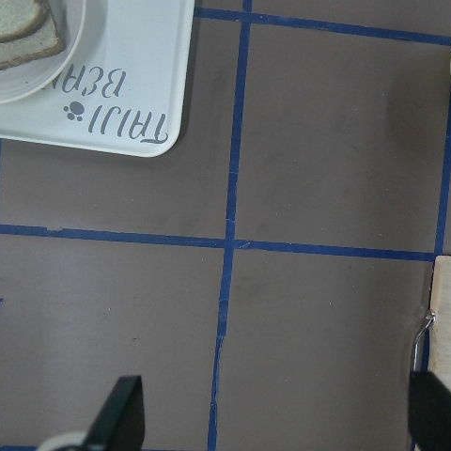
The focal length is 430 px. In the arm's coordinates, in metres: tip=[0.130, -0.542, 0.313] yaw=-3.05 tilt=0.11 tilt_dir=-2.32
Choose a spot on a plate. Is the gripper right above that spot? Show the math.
Plate: pixel (14, 84)
Spot straight below the gripper: (228, 274)
Offset right in the image ≈ -0.215 m
Offset up in the image ≈ 0.199 m
Image right, in the arm's axes = (cos(yaw), sin(yaw)) = (cos(-3.05), sin(-3.05)) = (-0.996, -0.091)
Image up, in the arm's axes = (-sin(yaw), cos(yaw)) = (0.091, -0.996)
Move = offset right × image right + offset up × image up = -0.215 × (-0.996, -0.091) + 0.199 × (0.091, -0.996) = (0.232, -0.179) m
New position = tip + move = (0.130, -0.542) + (0.232, -0.179) = (0.362, -0.721) m
Distance to move = √(0.232² + (-0.179)²) = 0.293 m
Lined up (within 0.02 m)? 0.293 ≥ 0.02, so no
